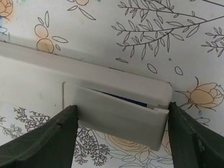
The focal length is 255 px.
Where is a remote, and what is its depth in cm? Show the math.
Location: (34, 73)
Edges: (46, 114), (64, 57)
Apparent span = sqrt((64 - 46)**2 + (114 - 57)**2) = 60 px
Real span ~ 3.8 cm
Distance from the camera = focal length * real span / apparent span = 255 * 3.8 / 60 = 16.1 cm
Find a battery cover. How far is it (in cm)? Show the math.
Location: (115, 108)
Edges: (64, 102), (163, 130)
Apparent span = sqrt((163 - 64)**2 + (130 - 102)**2) = 103 px
Real span ~ 6.1 cm
Distance from the camera = focal length * real span / apparent span = 255 * 6.1 / 103 = 15.1 cm
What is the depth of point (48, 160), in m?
0.09
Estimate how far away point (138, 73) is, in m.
0.15
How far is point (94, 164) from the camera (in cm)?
19.6
